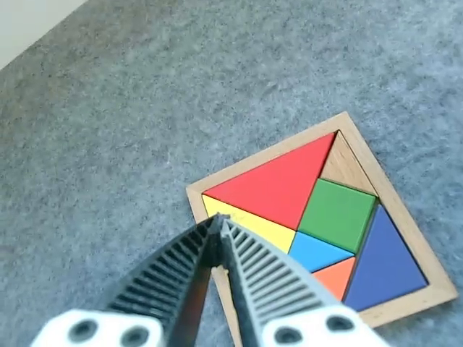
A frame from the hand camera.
**Question:** After swapping the positions of the big dark blue triangle near (383,260) and the big red triangle near (278,184) in an editor, which side of the big dark blue triangle near (383,260) is the big red triangle near (278,184) on, left or right?
**Answer:** right

**Question:** If the big red triangle near (278,184) were pushed straight toward the big dark blue triangle near (383,260), which way would it move from the camera's view, left or right?
**Answer:** right

**Question:** Reading the photo left to right like a line of English text, do you come to the green square near (336,214) before or after the photo's centre?
**Answer:** after

**Question:** Sorting the big red triangle near (278,184) and the small light blue triangle near (314,252) by pixel row counted from the top, smallest first, which ends up first in the list: the small light blue triangle near (314,252) or the big red triangle near (278,184)?
**Answer:** the big red triangle

**Question:** If y increases upward from the bottom of the image, is the y of the big red triangle near (278,184) minus the y of the big dark blue triangle near (383,260) negative or positive?
**Answer:** positive

